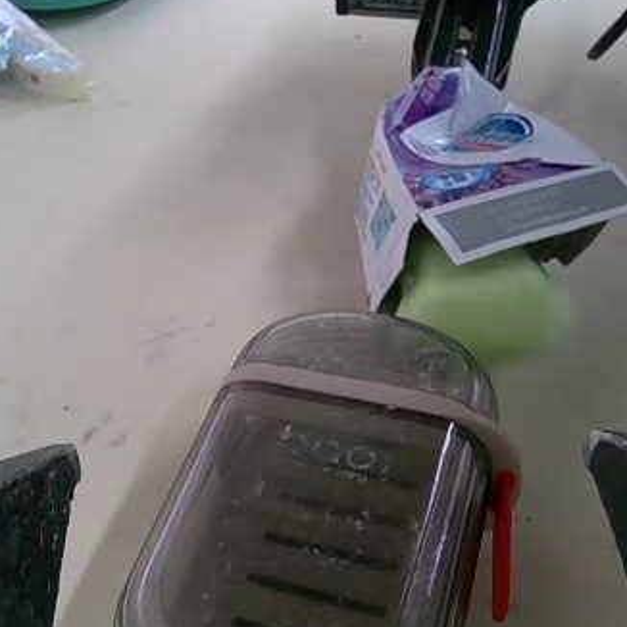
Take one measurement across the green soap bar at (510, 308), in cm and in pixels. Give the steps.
Actual size ≈ 4.7 cm
Opposite edges: (403, 291), (570, 318)
Size in pixels = √((570 - 403)² + (318 - 291)²) = 169 px
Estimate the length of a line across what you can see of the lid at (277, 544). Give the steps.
Actual size ≈ 6.2 cm
Opposite edges: (160, 516), (468, 591)
Size in pixels = √((468 - 160)² + (591 - 516)²) = 317 px
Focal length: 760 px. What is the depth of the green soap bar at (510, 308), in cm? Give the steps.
Depth = focal length × actual size / size in pixels = 760 × 4.7 / 169 = 21.1 cm
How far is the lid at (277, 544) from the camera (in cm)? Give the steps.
Depth = focal length × actual size / size in pixels = 760 × 6.2 / 317 = 14.9 cm
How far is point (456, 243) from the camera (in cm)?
19.8
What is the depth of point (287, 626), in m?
0.134
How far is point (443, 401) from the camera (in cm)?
16.4
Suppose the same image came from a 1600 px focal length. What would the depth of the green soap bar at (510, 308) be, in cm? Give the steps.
Depth = focal length × actual size / size in pixels = 1600 × 4.7 / 169 = 44.5 cm
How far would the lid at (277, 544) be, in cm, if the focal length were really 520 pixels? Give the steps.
Depth = focal length × actual size / size in pixels = 520 × 6.2 / 317 = 10.2 cm
